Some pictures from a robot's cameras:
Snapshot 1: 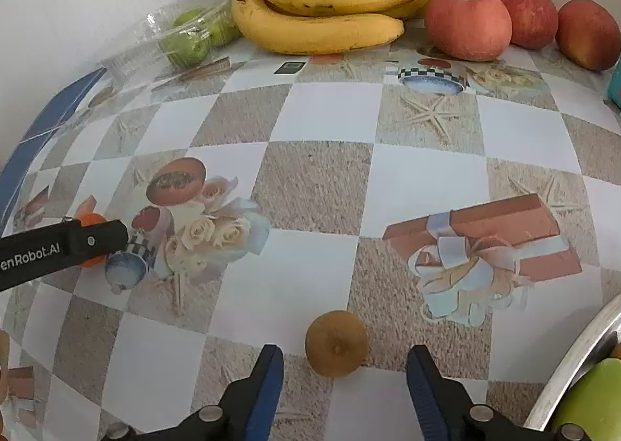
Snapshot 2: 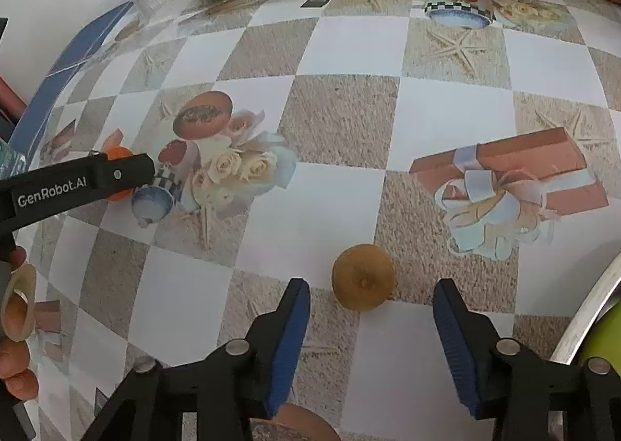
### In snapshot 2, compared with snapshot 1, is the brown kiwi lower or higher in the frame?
Higher

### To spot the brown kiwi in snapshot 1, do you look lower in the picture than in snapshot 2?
Yes

